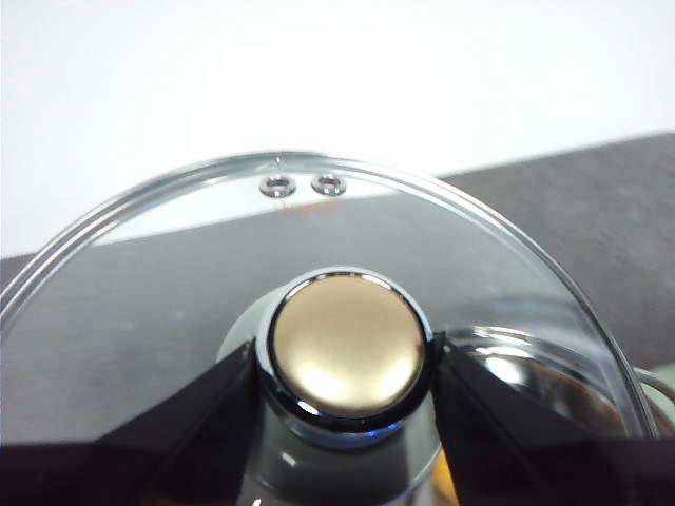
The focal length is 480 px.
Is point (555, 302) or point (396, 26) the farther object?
point (396, 26)

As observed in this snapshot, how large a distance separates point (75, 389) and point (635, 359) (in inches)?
25.15

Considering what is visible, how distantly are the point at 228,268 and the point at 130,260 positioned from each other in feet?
0.527

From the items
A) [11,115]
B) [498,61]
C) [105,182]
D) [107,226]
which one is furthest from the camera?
[498,61]

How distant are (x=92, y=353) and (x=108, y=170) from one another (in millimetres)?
273

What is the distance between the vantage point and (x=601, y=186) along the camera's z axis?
83.4 centimetres

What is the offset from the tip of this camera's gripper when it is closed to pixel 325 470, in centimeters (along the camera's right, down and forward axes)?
(-0.5, 2.4, -2.0)

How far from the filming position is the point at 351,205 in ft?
2.678

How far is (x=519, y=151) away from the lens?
0.906 metres

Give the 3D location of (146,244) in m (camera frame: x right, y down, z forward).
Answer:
(-0.320, -0.016, 0.771)

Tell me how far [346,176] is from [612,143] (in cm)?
91.8

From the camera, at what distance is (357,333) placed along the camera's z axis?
107 millimetres

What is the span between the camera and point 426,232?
28.90 inches

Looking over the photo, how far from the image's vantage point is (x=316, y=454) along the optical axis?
0.113 metres

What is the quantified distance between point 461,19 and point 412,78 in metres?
0.108

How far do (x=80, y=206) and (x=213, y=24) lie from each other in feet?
1.096

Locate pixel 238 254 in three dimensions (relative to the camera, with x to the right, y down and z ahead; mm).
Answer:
(-164, 1, 735)

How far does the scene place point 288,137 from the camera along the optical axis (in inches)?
29.74

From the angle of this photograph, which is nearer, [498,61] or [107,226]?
[107,226]

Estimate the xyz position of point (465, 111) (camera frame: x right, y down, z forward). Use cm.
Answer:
(20.6, -24.4, 82.2)

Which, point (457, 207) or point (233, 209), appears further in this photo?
point (233, 209)

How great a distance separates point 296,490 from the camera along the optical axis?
113 millimetres

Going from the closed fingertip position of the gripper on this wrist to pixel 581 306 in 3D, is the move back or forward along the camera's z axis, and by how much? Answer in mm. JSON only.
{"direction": "forward", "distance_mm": 44}

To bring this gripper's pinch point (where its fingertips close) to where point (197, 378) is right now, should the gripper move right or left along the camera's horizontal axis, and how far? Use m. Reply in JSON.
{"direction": "left", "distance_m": 0.032}

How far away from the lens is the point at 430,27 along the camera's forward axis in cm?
72.4

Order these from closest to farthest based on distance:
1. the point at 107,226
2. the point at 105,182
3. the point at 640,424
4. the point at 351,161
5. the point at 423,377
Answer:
the point at 423,377
the point at 640,424
the point at 107,226
the point at 351,161
the point at 105,182

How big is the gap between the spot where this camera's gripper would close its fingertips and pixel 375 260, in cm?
55.5
